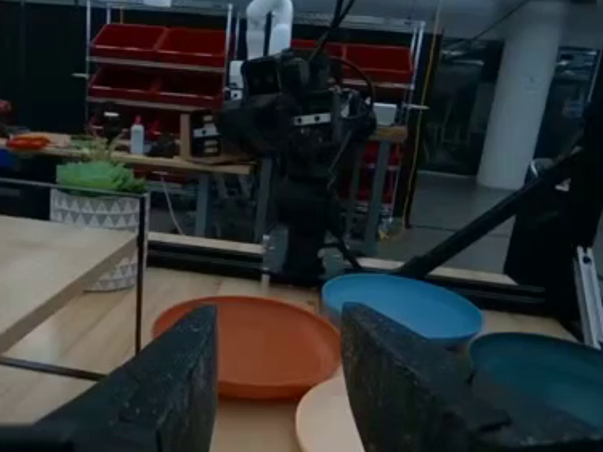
Along the camera's viewing axis, the spot at (52, 204) is 63 cm out.
The depth of the spot at (544, 69) is 452 cm.
The distance from the camera to the spot at (337, 218) is 77 cm.
From the lens, the spot at (387, 409) is about 8 cm away.
The estimated depth of the spot at (87, 103) from the camera is 343 cm.
